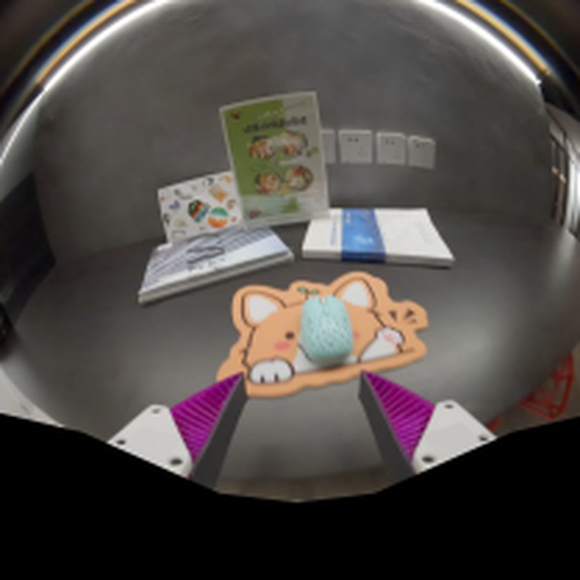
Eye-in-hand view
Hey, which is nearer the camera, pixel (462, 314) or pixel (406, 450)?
pixel (406, 450)
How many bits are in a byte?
Eight
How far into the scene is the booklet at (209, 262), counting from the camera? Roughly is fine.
around 18 in
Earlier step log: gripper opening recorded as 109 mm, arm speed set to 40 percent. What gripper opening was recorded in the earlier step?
109 mm
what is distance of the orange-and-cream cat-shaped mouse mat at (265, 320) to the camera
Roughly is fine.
around 13 in
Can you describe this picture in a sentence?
A gripper with two purple-and-black fingers faces a dark table holding a computer mouse on an animal-shaped mat, with books and illustrated cards behind it and a grey wall with sockets.
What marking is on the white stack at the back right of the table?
A blue band
